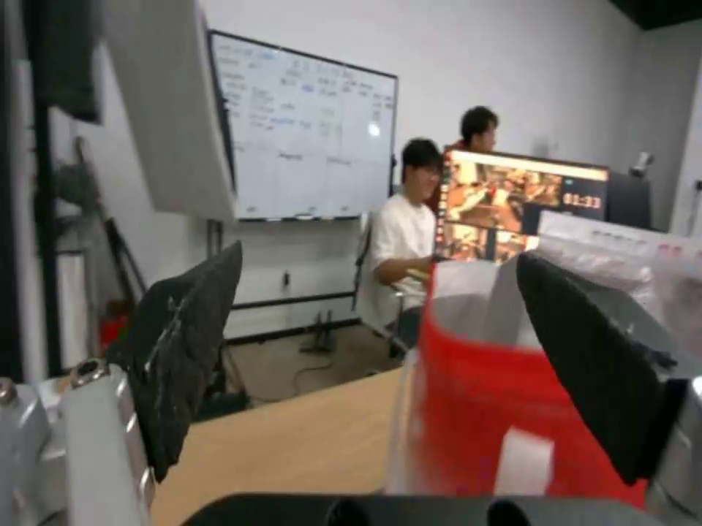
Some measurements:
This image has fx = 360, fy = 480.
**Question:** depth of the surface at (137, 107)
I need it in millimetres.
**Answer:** 1448 mm

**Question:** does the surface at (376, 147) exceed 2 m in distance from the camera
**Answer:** yes

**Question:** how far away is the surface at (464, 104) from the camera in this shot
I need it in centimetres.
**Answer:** 391.5 cm

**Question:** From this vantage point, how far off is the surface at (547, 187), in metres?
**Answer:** 1.462 m

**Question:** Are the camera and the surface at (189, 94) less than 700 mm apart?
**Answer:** no

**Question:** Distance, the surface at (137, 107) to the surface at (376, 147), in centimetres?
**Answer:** 232.1 cm

